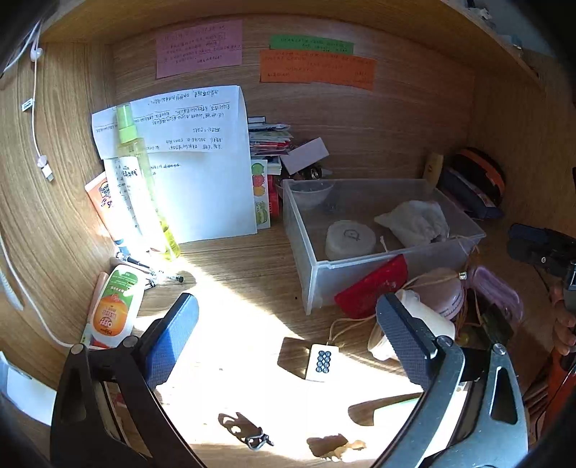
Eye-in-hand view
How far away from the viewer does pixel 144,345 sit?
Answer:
62 mm.
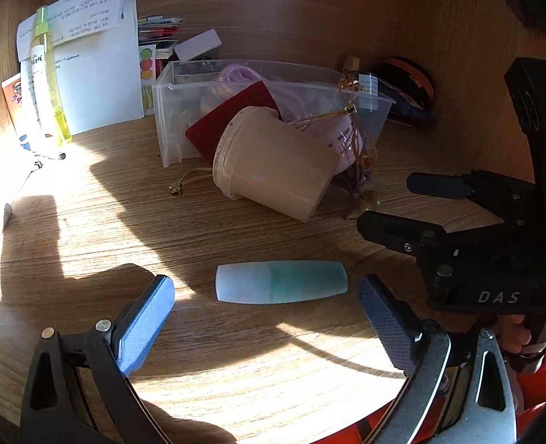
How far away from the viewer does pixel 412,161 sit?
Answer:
269 mm.
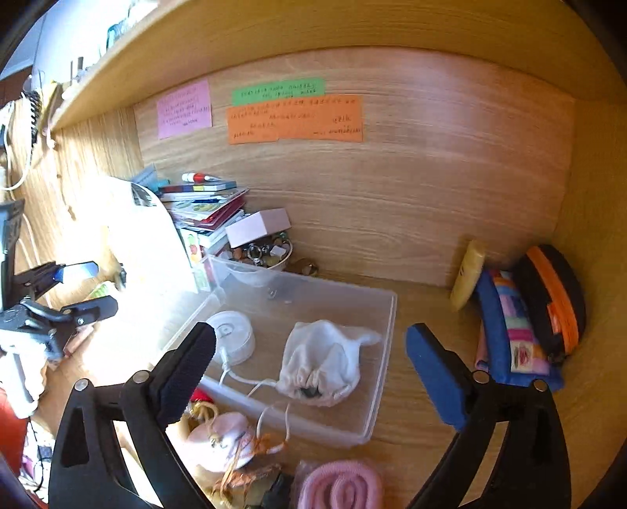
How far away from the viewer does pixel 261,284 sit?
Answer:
334 mm.
